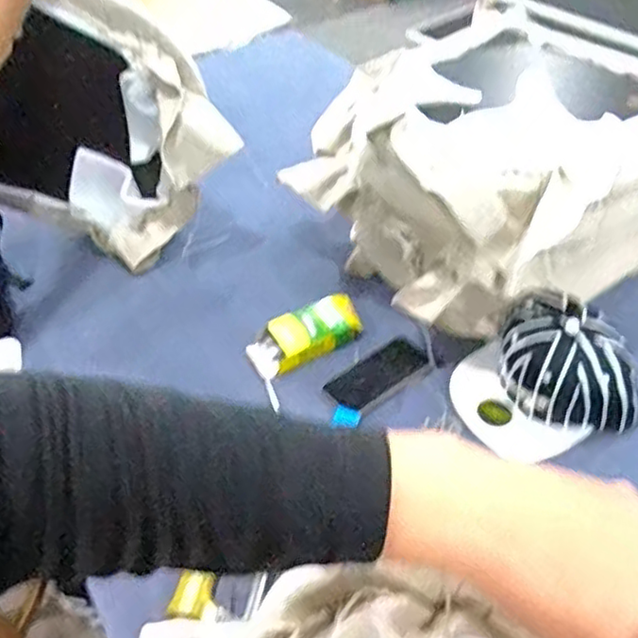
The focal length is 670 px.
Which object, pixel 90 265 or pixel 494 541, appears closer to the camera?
pixel 494 541

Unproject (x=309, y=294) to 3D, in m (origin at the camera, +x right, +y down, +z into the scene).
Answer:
(-0.018, -0.044, 1.235)

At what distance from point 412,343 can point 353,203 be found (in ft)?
0.785

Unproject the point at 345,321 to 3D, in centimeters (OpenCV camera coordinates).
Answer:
(4.1, 0.4, 103.0)

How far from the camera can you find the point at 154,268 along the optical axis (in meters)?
1.212

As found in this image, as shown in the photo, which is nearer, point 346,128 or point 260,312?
point 346,128

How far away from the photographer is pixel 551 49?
3.541 ft

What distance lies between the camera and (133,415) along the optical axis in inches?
10.84

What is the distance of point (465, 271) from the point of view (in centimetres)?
90.3

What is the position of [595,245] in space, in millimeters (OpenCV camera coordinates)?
(385, -102, 936)

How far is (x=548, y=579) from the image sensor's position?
27.8 cm

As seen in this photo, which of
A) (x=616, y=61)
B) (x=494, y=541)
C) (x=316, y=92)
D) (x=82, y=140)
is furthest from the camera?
(x=316, y=92)

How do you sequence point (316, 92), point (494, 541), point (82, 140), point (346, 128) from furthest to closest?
point (316, 92) → point (82, 140) → point (346, 128) → point (494, 541)

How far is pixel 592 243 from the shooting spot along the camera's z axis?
92.7 centimetres

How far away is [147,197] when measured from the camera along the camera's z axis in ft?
3.896

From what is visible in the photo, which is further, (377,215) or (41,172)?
(41,172)

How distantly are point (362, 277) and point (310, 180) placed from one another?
0.182 m

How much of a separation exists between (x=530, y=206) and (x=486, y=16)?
0.503m

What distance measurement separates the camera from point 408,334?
101.2cm

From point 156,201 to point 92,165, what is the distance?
12.5 centimetres

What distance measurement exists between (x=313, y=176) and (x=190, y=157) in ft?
0.670

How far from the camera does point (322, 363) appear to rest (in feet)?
3.353

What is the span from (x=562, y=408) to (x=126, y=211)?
801 millimetres
